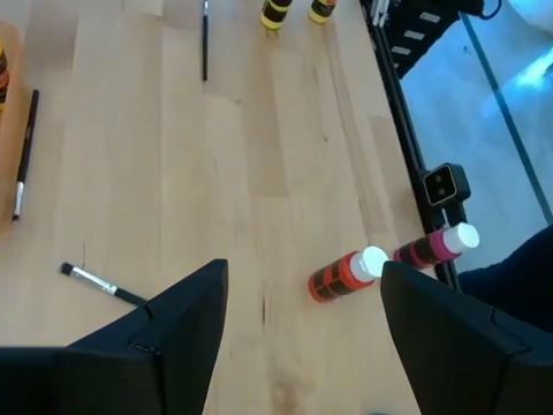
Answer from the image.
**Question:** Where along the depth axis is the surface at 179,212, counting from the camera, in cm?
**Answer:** 37.4 centimetres.

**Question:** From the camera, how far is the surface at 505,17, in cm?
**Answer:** 281.9 centimetres.

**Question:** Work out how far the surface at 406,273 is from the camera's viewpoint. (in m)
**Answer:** 0.095 metres.

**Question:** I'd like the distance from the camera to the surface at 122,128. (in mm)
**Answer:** 388 millimetres.

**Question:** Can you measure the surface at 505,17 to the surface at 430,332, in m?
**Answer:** 3.527 metres.

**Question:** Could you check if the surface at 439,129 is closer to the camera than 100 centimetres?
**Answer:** No.

